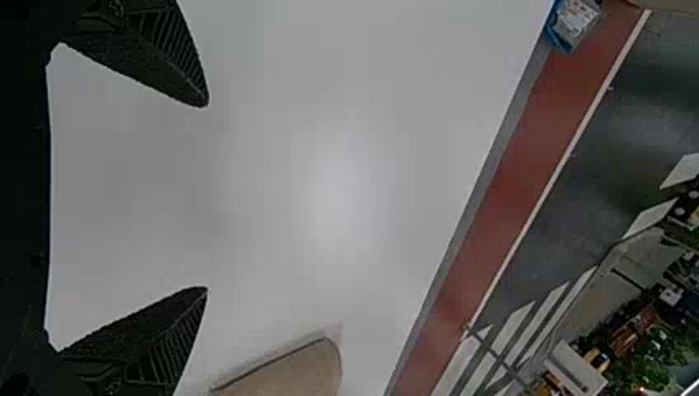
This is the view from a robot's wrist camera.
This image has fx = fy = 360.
Operator: I'd like the distance from the camera to the surface at (501, 324). Answer in m. Tell me briefly.
Robot: Its depth is about 4.15 m.
Operator: is the surface at (253, 264) more distant from the lens than the surface at (401, 231)
Robot: Nope.
Operator: The surface at (614, 165) from the surface at (401, 231), distance, in m? Tell me briefly.
Robot: About 3.90 m.
Operator: Estimate the camera's range to the surface at (231, 84). Answer in m. Tell me briefly.
Robot: It's roughly 0.25 m from the lens.
Operator: Tell me the distance from the viewpoint to the surface at (614, 165). Answer in m. Tell me briefly.
Robot: Roughly 3.45 m from the viewpoint.
